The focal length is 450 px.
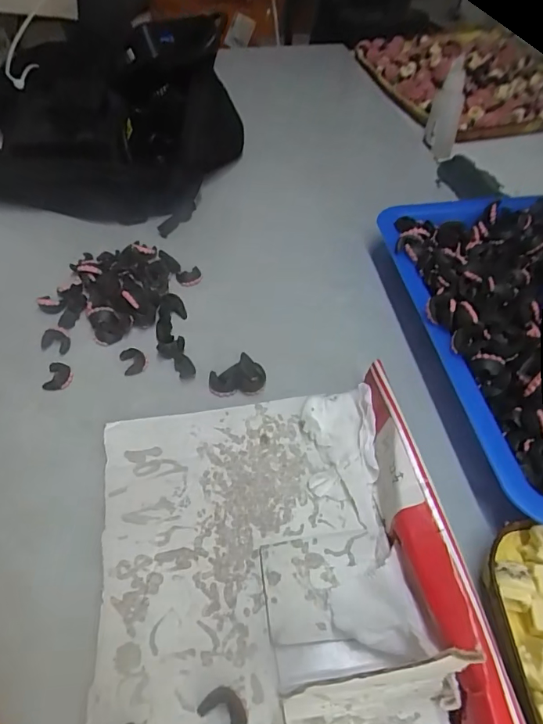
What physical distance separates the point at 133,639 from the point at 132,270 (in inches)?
7.94

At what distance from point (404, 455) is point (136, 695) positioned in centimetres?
13.0

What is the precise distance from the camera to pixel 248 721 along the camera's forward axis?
15.1cm

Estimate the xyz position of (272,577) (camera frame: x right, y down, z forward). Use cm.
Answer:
(0.0, 8.4, 17.5)

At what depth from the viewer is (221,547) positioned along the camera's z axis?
0.612 ft

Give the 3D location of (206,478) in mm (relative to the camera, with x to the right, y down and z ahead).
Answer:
(-29, 53, 205)

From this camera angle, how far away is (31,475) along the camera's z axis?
20.7 centimetres

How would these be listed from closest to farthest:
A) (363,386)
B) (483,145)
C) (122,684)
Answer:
1. (122,684)
2. (363,386)
3. (483,145)

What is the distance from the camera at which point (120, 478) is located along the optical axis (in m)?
0.203

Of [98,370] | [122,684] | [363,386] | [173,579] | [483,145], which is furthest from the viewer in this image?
[483,145]

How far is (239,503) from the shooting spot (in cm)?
19.8

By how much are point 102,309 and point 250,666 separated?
0.192m

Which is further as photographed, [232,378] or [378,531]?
[232,378]

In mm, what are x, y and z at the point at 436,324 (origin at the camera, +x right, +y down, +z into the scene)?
(85, -19, 231)

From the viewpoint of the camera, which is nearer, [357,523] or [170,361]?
[357,523]

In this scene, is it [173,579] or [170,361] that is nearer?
[173,579]

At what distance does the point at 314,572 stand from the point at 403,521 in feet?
0.131

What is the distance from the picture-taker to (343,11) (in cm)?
78.3

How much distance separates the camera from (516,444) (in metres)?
0.197

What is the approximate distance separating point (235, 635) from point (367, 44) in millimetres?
606

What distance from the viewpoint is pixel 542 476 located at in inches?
7.40

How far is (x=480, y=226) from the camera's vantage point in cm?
29.6

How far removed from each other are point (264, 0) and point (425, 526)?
1.547 meters
